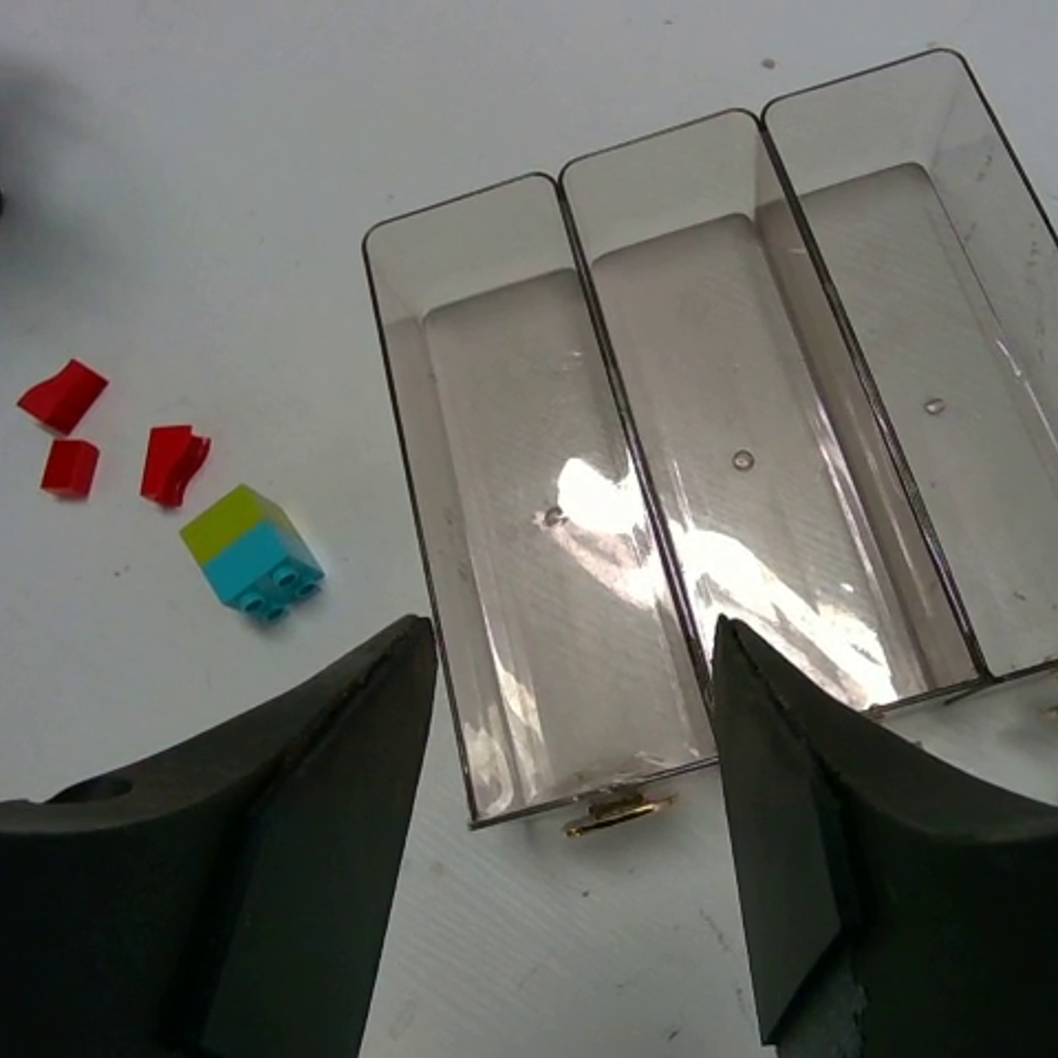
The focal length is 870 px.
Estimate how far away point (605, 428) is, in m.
0.359
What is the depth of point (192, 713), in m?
0.350
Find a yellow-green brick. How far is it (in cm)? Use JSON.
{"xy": [243, 508], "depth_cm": 33.8}
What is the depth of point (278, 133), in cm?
43.1
